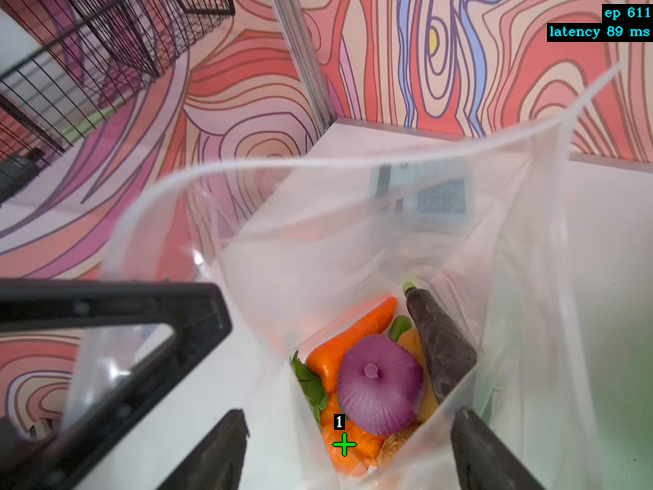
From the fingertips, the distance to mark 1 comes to 199 mm.
